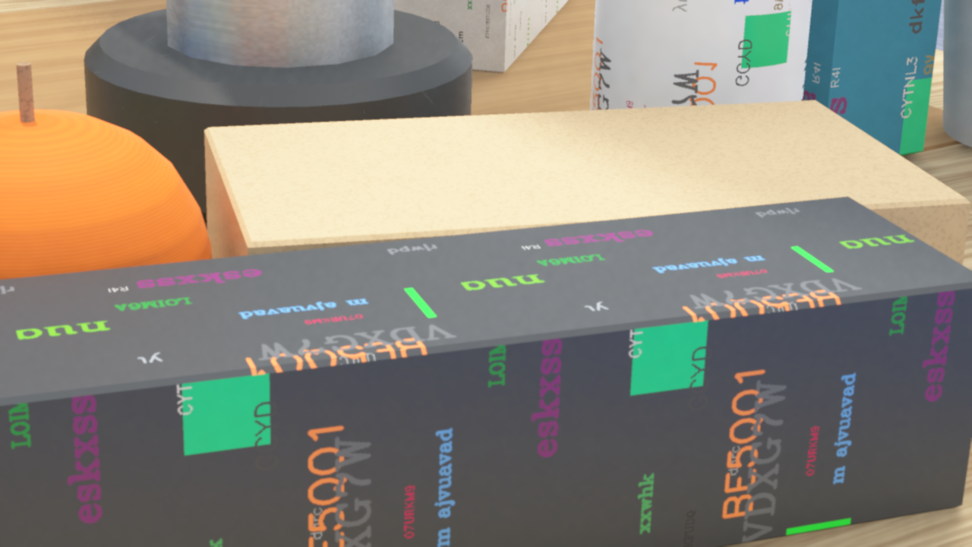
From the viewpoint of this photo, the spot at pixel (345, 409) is 25.8 centimetres away.
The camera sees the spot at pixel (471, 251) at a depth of 29.7 centimetres.
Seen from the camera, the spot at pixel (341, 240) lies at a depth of 30.9 centimetres.
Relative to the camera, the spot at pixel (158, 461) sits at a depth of 25.0 centimetres.
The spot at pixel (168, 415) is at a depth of 24.8 centimetres.
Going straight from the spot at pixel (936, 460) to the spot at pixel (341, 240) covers 10.9 centimetres.
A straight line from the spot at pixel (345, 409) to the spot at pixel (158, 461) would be 2.8 centimetres long.
